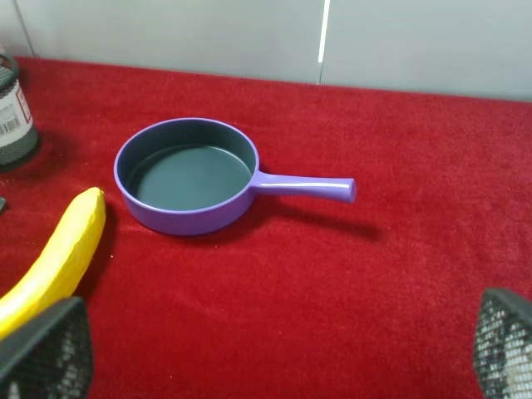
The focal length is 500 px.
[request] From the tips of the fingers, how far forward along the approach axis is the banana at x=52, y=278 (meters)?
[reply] Estimated 0.264 meters.
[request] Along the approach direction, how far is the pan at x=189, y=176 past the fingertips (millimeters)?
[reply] 419 millimeters.
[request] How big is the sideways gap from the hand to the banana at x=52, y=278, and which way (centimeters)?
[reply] 16.9 centimeters to the left or so.
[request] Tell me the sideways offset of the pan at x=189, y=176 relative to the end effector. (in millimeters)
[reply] Estimate: 75 millimeters to the left.
